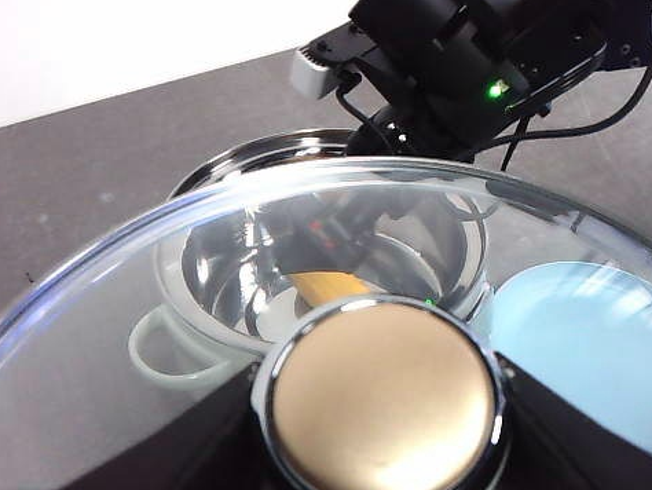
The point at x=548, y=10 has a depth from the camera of 31.8 cm.
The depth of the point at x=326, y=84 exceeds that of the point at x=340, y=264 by 16.5 cm.
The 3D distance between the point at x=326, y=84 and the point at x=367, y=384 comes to 30.6 cm.
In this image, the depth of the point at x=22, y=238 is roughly 66.7 cm.
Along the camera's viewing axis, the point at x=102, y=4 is 78.7 cm out.
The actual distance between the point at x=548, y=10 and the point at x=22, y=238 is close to 56.0 cm.
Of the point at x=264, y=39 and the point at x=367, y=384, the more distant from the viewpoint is the point at x=264, y=39.
